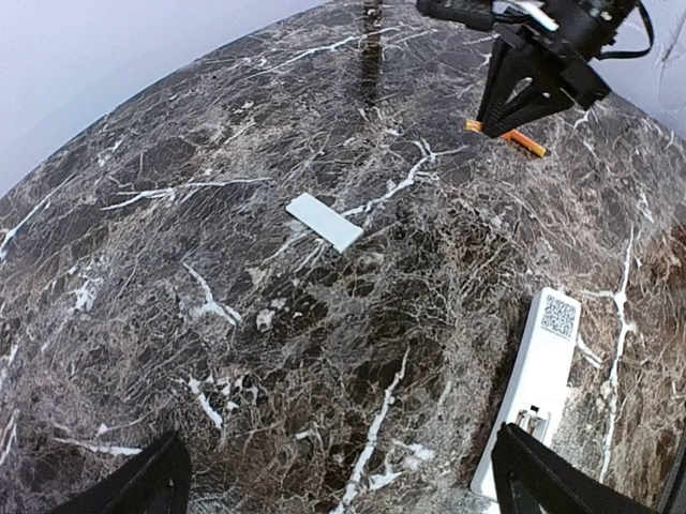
Depth to the spot at pixel (317, 466), please.

The distance between the camera and the spot at pixel (317, 466) comes out to 0.195 m.

Depth to the spot at pixel (460, 332), please.

The distance between the camera and the spot at pixel (460, 332) comes out to 0.240 m.

Depth to the spot at pixel (84, 425), please.

The distance between the camera and the spot at pixel (84, 425) comes out to 0.201 m.

Depth to the spot at pixel (324, 164), please.

The distance between the camera and the spot at pixel (324, 164) comes out to 0.326 m.

Depth to the spot at pixel (396, 183), please.

The distance between the camera and the spot at pixel (396, 183) comes out to 0.312 m.

